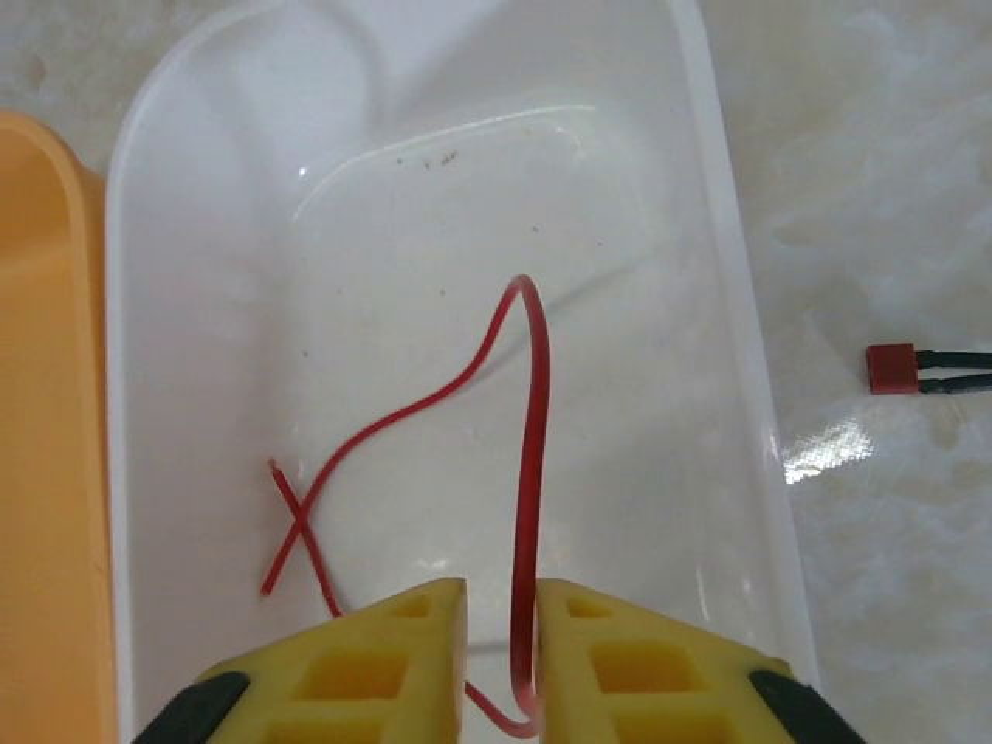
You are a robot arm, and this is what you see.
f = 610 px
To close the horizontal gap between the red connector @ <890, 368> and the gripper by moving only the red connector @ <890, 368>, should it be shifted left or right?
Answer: left
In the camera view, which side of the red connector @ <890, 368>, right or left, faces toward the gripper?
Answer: left
